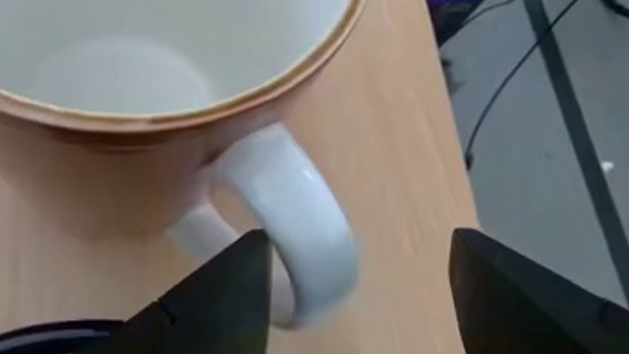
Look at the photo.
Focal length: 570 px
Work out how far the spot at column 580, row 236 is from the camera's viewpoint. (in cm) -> 144.5 cm
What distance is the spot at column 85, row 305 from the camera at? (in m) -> 0.313 m
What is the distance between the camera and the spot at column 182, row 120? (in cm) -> 9.1 cm
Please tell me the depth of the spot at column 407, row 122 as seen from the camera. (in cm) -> 24.9 cm
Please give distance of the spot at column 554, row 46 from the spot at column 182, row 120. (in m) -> 1.737 m
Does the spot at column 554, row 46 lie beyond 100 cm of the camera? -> yes
